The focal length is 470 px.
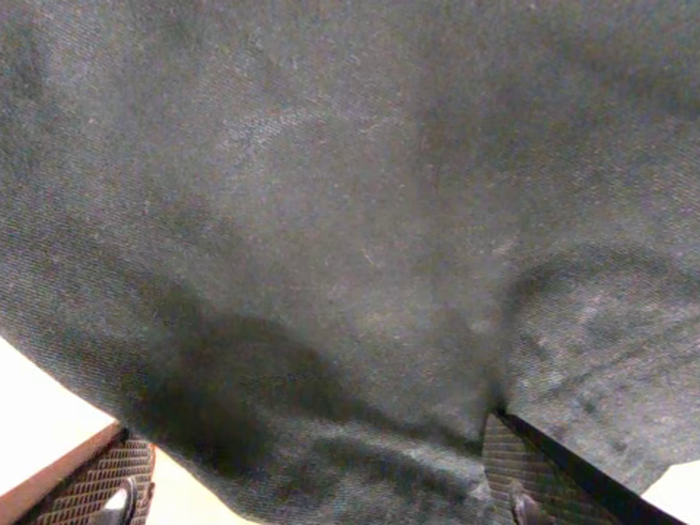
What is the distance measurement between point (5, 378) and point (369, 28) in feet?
0.436

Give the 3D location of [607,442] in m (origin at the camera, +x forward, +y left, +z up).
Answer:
(0.111, -0.059, -0.041)

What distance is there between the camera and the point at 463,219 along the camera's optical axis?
0.282 ft

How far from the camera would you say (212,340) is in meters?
0.094

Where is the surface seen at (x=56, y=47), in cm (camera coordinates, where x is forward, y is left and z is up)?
(7.0, 4.5, 3.3)

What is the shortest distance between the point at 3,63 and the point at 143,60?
0.022 meters

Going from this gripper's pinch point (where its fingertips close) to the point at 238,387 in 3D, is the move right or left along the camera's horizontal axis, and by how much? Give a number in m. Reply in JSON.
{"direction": "left", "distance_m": 0.019}

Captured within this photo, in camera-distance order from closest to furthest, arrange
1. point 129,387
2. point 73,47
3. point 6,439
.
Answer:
point 73,47, point 129,387, point 6,439

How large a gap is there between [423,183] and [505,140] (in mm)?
15

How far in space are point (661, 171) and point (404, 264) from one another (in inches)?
1.80

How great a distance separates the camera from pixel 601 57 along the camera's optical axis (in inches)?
2.84

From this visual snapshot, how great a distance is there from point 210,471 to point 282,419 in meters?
0.018

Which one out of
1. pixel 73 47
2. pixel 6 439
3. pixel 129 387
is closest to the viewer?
pixel 73 47

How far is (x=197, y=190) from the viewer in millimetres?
82

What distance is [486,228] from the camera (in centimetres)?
8.7

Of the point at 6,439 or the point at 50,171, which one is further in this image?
the point at 6,439

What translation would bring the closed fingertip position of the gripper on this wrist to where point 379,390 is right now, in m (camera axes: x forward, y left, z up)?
(0.008, -0.011, 0.007)

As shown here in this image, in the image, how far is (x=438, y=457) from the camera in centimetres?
11.0

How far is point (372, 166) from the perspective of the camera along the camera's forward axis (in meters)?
0.082

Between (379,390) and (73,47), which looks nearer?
(73,47)

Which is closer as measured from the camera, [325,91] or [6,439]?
[325,91]

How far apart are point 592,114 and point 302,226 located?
0.051m

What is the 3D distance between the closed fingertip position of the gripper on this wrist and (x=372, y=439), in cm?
1.7

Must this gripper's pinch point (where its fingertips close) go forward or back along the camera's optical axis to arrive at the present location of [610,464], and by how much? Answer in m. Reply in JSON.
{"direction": "forward", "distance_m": 0.019}

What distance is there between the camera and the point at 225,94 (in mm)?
75

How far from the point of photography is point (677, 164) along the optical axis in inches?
3.16

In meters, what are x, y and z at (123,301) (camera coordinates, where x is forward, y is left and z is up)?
(0.087, 0.043, -0.007)
